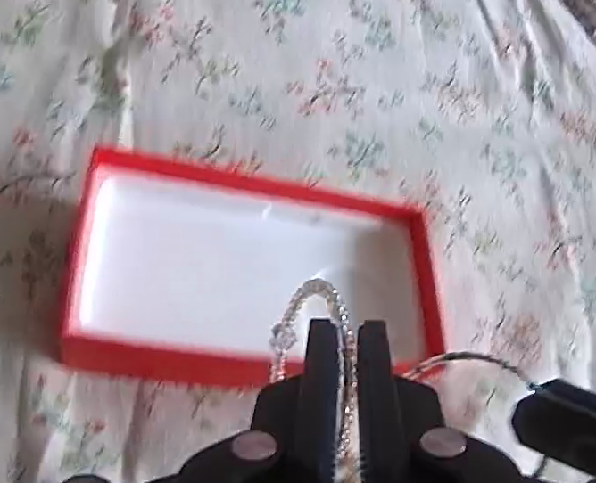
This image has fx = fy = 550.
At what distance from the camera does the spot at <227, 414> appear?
about 260 millimetres
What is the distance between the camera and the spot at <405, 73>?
about 406 millimetres
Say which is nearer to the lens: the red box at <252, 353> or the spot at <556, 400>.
the spot at <556, 400>
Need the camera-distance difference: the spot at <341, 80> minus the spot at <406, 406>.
about 286 millimetres
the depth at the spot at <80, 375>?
about 243 millimetres
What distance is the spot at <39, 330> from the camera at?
about 240 millimetres
